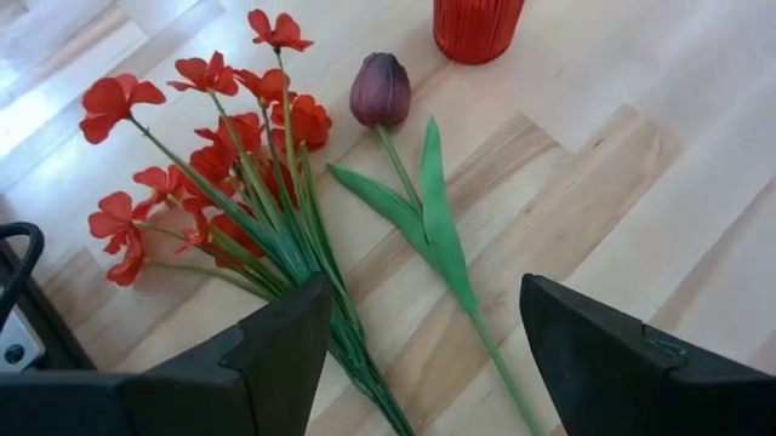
### Which way must you shift to be aligned with the dark purple tulip bud: left or right?
[A] left [B] right
[A] left

### Which way must you shift to be aligned with the thin green stem located at 524,409: left or right?
[A] right [B] left
[A] right

### How far must I push the gripper forward so the fingertips line up with the dark purple tulip bud?
[A] 21 millimeters [B] 39 millimeters [C] 134 millimeters [D] 72 millimeters
[C] 134 millimeters

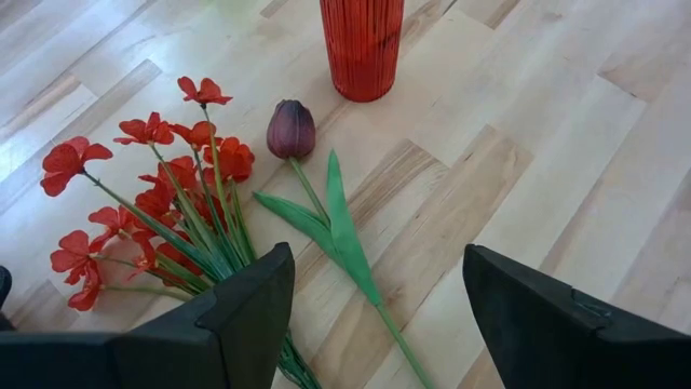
### Which way must you shift to be aligned with the thin green stem located at 294,161: left or right?
[A] left [B] right
[A] left

### Which way must you shift to be aligned with the dark purple tulip bud: left or right?
[A] right [B] left
[B] left

### How far must I push the gripper forward so the fingertips line up with the thin green stem located at 294,161?
[A] 37 millimeters [B] 298 millimeters [C] 149 millimeters [D] 75 millimeters
[C] 149 millimeters

